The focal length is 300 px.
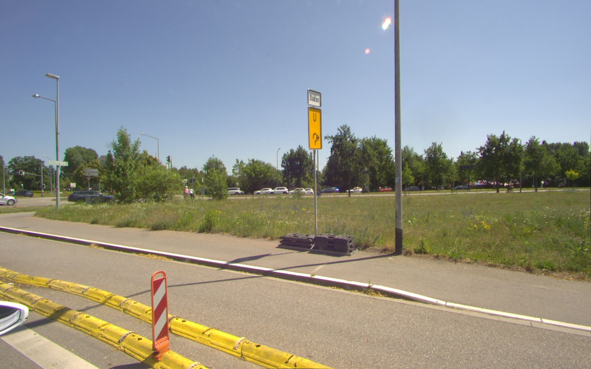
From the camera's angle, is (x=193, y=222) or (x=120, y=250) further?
(x=193, y=222)

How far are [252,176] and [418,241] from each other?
6837cm

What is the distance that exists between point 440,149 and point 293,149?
4024cm

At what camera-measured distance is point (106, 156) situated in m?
24.1

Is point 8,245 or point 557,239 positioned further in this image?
point 8,245

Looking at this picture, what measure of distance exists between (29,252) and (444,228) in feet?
37.4

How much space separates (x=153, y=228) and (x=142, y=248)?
3.37 m

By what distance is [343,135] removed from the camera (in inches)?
1819

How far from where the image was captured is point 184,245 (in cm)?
786

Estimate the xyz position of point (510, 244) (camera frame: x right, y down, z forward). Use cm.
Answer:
(450, 109, 632)

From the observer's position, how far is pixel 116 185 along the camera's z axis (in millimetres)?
24124

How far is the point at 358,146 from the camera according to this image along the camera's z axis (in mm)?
46508

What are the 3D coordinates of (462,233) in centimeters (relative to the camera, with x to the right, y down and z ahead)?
(436, 110, 790)

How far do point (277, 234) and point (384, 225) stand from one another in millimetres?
4358

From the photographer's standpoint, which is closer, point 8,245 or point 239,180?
point 8,245

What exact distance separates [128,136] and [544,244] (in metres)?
26.8

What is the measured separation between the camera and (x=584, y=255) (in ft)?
18.1

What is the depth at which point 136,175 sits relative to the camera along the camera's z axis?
80.9ft

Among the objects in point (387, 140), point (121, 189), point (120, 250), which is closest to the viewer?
point (120, 250)

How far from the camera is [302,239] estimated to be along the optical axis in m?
7.06

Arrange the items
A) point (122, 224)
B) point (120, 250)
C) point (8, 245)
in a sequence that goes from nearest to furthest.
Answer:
1. point (120, 250)
2. point (8, 245)
3. point (122, 224)

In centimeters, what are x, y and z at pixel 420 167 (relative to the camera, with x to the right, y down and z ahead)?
(3308, -577, 7988)

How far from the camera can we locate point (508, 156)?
51.6m
